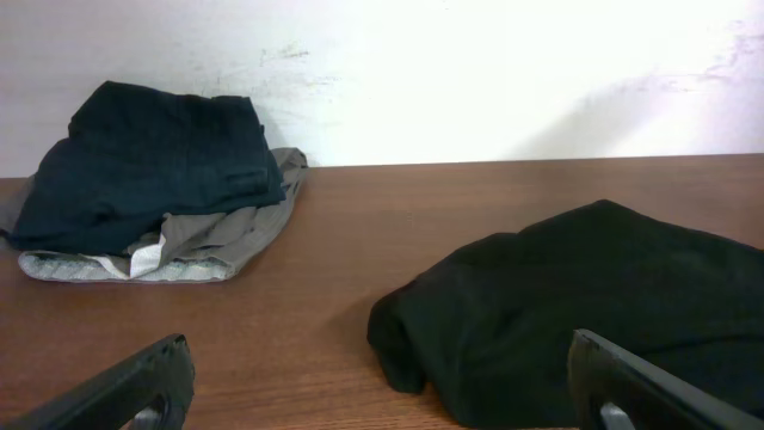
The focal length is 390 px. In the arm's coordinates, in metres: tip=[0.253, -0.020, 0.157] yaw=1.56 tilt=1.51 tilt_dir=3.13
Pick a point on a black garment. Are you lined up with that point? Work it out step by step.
Black garment: at (616, 274)
Spot straight below the gripper: below the image
Gap right in the image ≈ 0.219 m
Gap up in the image ≈ 0.219 m
Image right, in the arm's axes = (cos(yaw), sin(yaw)) = (cos(1.56), sin(1.56)) = (0.011, 1.000)
Image up, in the arm's axes = (-sin(yaw), cos(yaw)) = (-1.000, 0.011)
Move = gap right × image right + gap up × image up = 0.219 × (0.011, 1.000) + 0.219 × (-1.000, 0.011) = (-0.217, 0.221) m
New position = tip + move = (0.253, -0.020) + (-0.217, 0.221) = (0.036, 0.201) m
Distance to move = √((-0.217)² + 0.221²) = 0.310 m
Lined up (within 0.02 m)? 0.310 ≥ 0.02, so no
